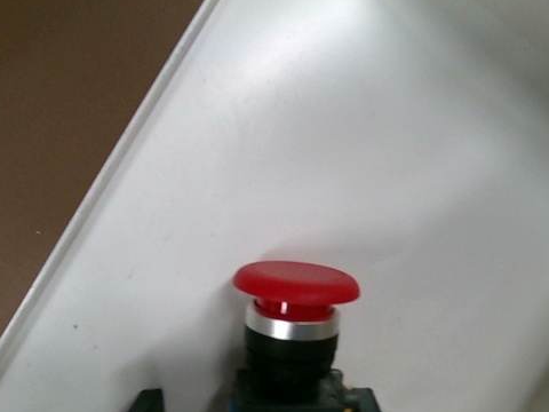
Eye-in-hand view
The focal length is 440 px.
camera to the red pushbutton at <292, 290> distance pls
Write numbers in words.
thirteen centimetres
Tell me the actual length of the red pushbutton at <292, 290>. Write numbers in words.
four centimetres
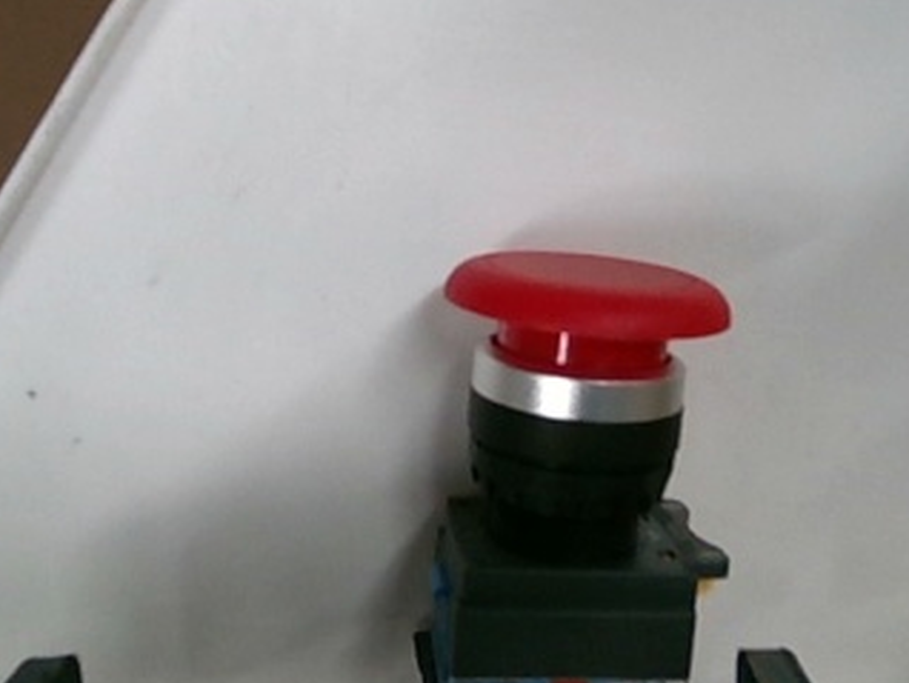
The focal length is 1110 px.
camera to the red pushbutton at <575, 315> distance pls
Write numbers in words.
fourteen centimetres
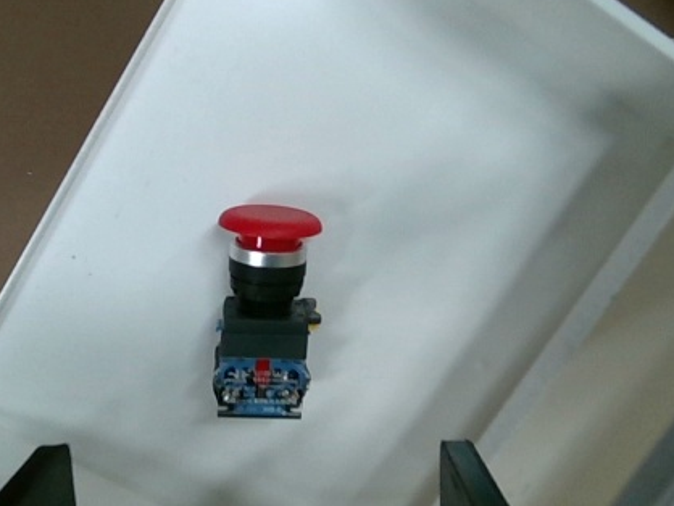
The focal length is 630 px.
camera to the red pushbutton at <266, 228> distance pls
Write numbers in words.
twenty-three centimetres
